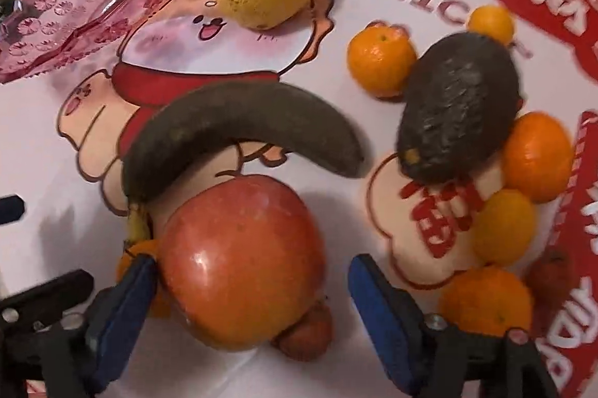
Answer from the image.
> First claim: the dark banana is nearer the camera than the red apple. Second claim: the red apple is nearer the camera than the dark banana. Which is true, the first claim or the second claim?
the second claim
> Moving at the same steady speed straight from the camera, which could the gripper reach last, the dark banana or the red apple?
the dark banana
